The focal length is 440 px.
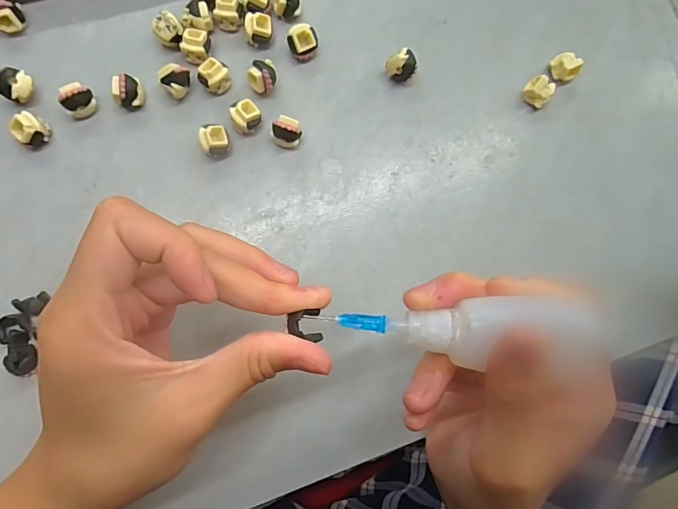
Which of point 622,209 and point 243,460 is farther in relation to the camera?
point 622,209

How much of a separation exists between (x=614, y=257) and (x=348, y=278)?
6.01 inches

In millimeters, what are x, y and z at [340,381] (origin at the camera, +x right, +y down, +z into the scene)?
(1, 67, 232)

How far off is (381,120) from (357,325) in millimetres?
136

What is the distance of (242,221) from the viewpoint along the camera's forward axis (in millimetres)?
237

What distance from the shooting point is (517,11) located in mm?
264

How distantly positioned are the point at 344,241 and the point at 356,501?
0.956ft

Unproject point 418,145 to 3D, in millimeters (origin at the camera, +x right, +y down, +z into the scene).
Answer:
(45, -62, 250)

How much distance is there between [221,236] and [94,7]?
0.17 meters

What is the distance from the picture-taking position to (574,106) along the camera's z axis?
10.11 inches

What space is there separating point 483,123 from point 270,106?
123 mm

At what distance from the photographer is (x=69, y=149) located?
235 mm

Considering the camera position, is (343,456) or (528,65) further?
(528,65)

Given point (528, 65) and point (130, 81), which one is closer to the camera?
point (130, 81)

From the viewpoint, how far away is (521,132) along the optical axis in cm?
25.4

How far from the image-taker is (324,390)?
0.23 meters

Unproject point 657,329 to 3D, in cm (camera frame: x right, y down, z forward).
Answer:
(17.9, 4.2, 24.6)

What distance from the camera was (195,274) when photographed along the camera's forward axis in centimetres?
14.2

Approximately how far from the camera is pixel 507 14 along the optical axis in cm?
26.4

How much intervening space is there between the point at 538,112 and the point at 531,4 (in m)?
0.07

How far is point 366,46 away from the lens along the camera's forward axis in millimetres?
256
